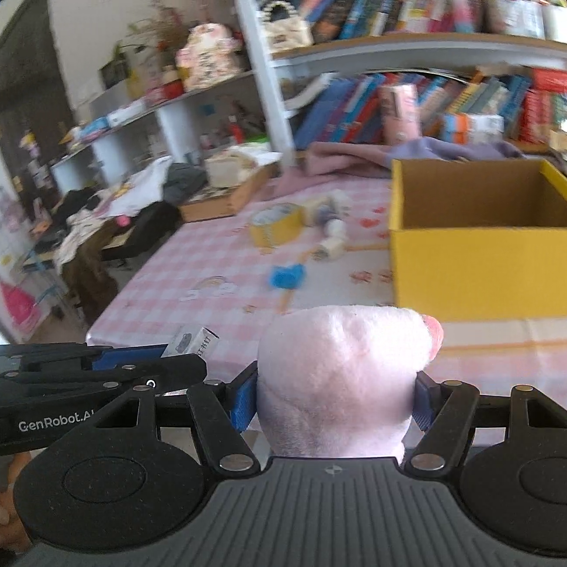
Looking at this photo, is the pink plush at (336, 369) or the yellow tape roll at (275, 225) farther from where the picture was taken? the yellow tape roll
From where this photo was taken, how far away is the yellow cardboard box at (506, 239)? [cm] 26.3 cm
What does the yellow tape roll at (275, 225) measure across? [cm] 9.3 cm
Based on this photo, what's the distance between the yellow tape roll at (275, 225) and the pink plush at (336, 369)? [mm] 455 mm
